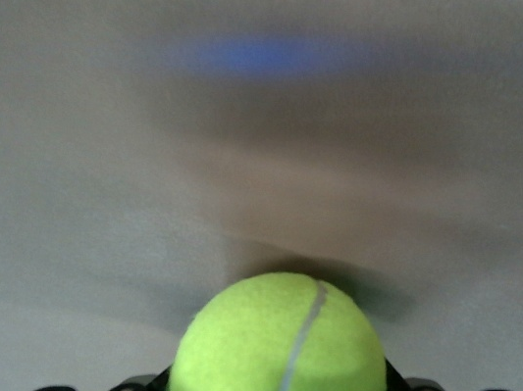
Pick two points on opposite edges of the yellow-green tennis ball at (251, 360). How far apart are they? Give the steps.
True size: about 6.1 cm
Opposite edges: (175, 360), (384, 360)
Size in pixels = 384 - 175 = 209 px
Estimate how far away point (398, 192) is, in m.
0.116
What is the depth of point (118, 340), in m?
0.181
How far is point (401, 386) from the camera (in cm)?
11.4
